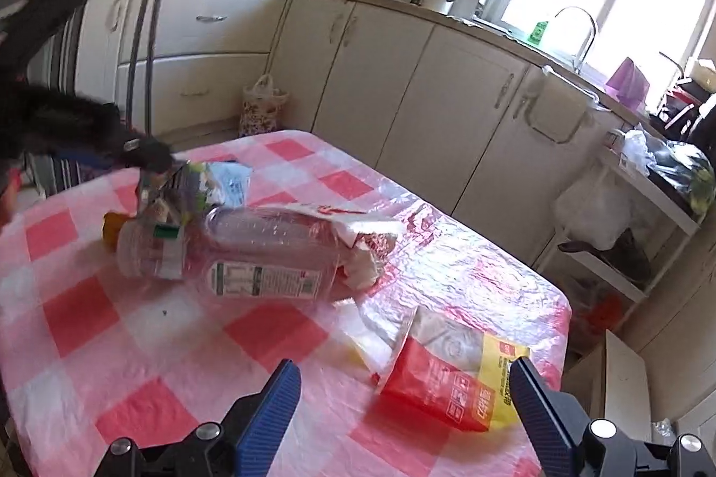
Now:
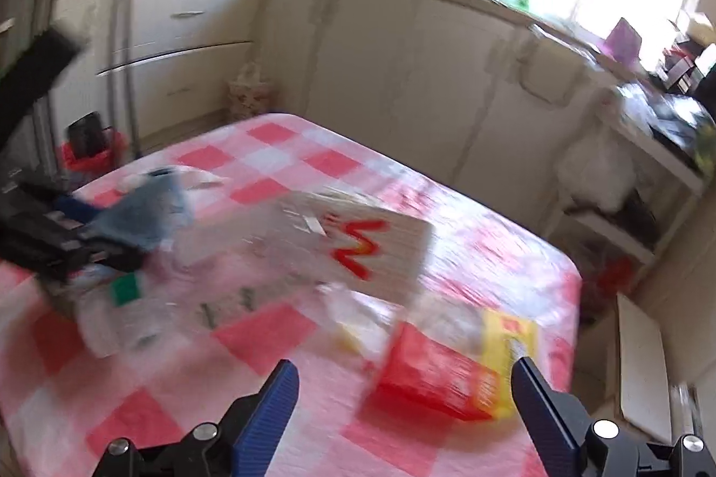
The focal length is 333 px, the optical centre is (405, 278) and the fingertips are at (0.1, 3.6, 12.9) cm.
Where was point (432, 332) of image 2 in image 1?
[434, 348]
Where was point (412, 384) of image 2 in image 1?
[415, 393]
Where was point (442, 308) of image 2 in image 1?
[443, 328]
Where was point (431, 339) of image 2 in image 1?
[434, 355]
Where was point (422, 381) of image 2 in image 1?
[424, 391]
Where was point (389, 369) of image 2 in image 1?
[395, 379]
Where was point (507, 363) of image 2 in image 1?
[501, 381]
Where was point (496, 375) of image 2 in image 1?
[491, 391]
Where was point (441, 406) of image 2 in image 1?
[441, 415]
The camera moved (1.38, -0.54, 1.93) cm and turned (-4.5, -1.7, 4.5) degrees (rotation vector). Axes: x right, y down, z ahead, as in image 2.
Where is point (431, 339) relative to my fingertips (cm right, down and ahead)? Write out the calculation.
Same point in image 1: (434, 355)
Lens distortion: small
Without the rotation = (434, 355) rotated by (4.5, 1.7, -4.5) degrees = (448, 325)
Parallax in x = 448 − 431 = 17 px
Pixels from centre = 448 − 405 = 43 px
Depth = (focal length × move right − pixels from centre × move ahead) ÷ parallax = (333 × 1.38 − 43 × 1.93) ÷ 17 = (459.54 − 82.99) ÷ 17 = 376.55 ÷ 17 = 22.2 cm
Right of the camera = (x − centre x) × depth ÷ focal length = (431 − 405) × 22.2 ÷ 333 = 1.7 cm
Down from the camera = (y − centre y) × depth ÷ focal length = (339 − 278) × 22.2 ÷ 333 = 4.1 cm
From the fingertips = (right, down, depth) − fingertips = (1.7, 4.1, 22.2) − (0.1, 3.6, 12.9) = (1.6, 0.5, 9.3) cm
Between the fingers? no
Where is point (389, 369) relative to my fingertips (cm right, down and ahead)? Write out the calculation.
Same point in image 1: (395, 379)
Lens distortion: small
Without the rotation = (395, 379) rotated by (4.5, 1.7, -4.5) degrees = (412, 351)
Parallax in x = 412 − 389 = 23 px
Pixels from centre = 412 − 405 = 7 px
Depth = (focal length × move right − pixels from centre × move ahead) ÷ parallax = (333 × 1.38 − 7 × 1.93) ÷ 23 = (459.54 − 13.51) ÷ 23 = 446.03 ÷ 23 = 19.4 cm
Right of the camera = (x − centre x) × depth ÷ focal length = (389 − 405) × 19.4 ÷ 333 = -0.9 cm
Down from the camera = (y − centre y) × depth ÷ focal length = (369 − 278) × 19.4 ÷ 333 = 5.3 cm
From the fingertips = (right, down, depth) − fingertips = (-0.9, 5.3, 19.4) − (0.1, 3.6, 12.9) = (-1.0, 1.7, 6.5) cm
Between the fingers? no
